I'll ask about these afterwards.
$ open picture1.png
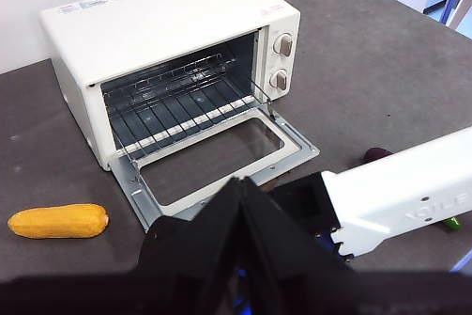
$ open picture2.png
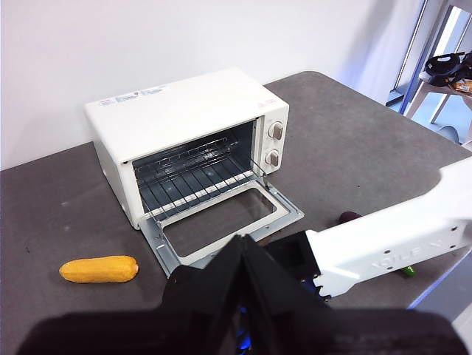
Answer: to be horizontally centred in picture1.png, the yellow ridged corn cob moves right.
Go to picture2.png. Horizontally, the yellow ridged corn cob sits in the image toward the left.
